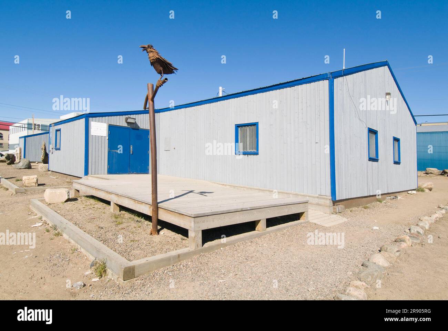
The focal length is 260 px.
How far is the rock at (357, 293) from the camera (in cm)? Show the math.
Edge pixels: (345, 290), (367, 297)
Physical size ≈ 23.4 cm
Apparent size = sqrt((367 - 345)^2 + (297 - 290)^2) = 23 px
Depth = focal length * physical size / apparent size = 260 * 23.4 / 23 = 264.5 cm
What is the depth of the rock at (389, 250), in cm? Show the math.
Edge pixels: (380, 247), (400, 252)
Physical size ≈ 31.7 cm
Apparent size = sqrt((400 - 380)^2 + (252 - 247)^2) = 21 px
Depth = focal length * physical size / apparent size = 260 * 31.7 / 21 = 392.5 cm
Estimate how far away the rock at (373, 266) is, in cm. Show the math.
Edge pixels: (362, 262), (384, 271)
Physical size ≈ 31.1 cm
Apparent size = sqrt((384 - 362)^2 + (271 - 262)^2) = 24 px
Depth = focal length * physical size / apparent size = 260 * 31.1 / 24 = 336.9 cm
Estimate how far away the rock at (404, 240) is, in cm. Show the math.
Edge pixels: (395, 239), (412, 245)
Physical size ≈ 31.5 cm
Apparent size = sqrt((412 - 395)^2 + (245 - 239)^2) = 18 px
Depth = focal length * physical size / apparent size = 260 * 31.5 / 18 = 455.0 cm
